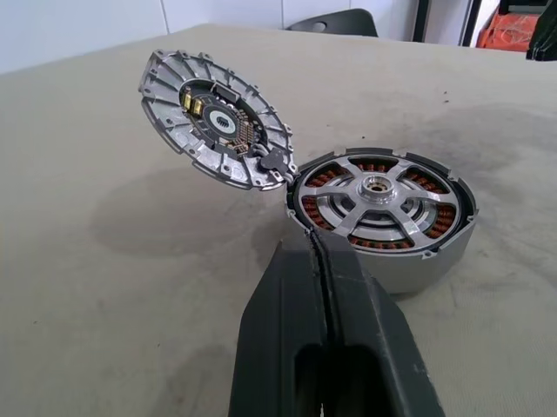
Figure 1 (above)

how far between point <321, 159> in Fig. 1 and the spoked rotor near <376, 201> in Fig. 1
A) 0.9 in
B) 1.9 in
B

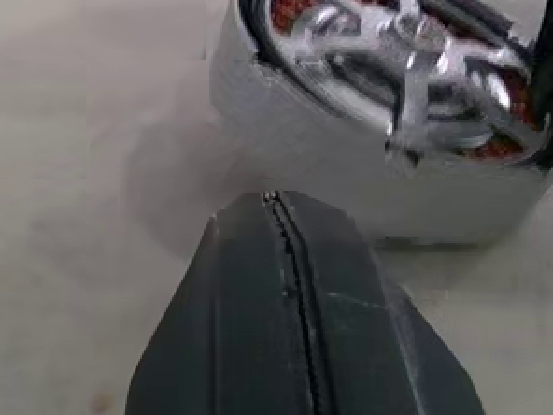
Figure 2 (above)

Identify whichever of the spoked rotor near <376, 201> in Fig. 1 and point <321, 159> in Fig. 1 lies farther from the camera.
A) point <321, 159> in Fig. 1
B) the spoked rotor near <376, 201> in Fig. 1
A

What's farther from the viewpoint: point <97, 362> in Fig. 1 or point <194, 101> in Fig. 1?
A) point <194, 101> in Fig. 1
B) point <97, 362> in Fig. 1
A

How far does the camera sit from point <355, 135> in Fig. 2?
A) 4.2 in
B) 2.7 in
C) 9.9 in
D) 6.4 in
D

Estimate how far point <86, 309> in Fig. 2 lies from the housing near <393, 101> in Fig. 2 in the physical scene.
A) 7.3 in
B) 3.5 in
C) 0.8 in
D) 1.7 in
B

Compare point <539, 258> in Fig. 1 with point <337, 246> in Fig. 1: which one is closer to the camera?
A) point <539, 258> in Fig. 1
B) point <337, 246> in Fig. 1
B

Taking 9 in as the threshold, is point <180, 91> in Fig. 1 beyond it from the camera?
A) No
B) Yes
A

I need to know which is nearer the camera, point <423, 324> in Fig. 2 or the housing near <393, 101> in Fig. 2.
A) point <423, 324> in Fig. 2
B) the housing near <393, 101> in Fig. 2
A

